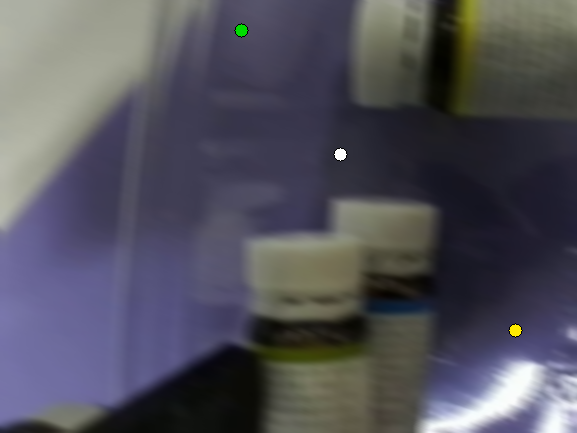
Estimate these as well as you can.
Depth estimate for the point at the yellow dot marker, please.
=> 0.175 m
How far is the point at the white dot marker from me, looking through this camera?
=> 0.169 m
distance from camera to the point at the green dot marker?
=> 0.165 m
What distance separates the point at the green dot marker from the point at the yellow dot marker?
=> 0.095 m
